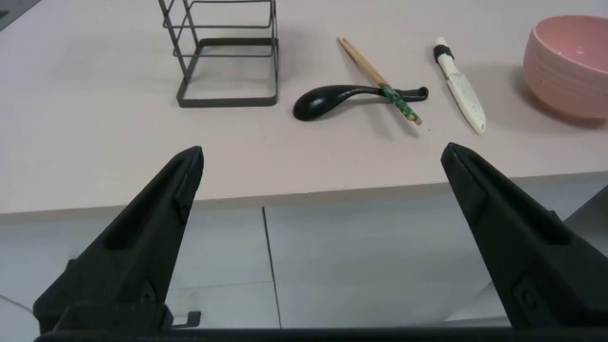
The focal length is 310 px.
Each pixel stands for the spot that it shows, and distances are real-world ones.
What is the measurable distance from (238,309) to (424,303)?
358mm

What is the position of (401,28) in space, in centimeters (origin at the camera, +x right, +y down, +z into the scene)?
(16.4, -24.0, 51.8)

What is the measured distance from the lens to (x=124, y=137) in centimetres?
32.2

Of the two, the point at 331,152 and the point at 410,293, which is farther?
the point at 410,293

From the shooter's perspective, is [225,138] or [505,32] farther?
[505,32]

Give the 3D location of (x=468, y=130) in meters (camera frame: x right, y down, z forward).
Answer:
(0.179, -0.045, 0.334)

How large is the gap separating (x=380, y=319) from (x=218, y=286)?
39.5 cm

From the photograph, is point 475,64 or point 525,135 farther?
point 475,64

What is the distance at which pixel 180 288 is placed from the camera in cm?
43.9

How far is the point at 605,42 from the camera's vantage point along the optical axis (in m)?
0.372

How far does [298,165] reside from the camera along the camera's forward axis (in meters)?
0.295

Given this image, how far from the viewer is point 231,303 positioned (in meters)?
0.500

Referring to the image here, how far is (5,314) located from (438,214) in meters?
0.647

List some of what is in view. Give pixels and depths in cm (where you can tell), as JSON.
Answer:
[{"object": "dark wire rack", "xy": [226, 47]}, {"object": "white knife", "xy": [458, 82], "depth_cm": 38.3}, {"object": "pink bowl", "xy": [570, 63], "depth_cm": 29.9}, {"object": "black spoon", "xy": [323, 99], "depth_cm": 33.3}]

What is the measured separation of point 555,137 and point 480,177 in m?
0.309

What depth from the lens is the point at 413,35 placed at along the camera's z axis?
0.498 meters

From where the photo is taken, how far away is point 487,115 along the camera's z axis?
1.156ft

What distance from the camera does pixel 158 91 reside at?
0.378m
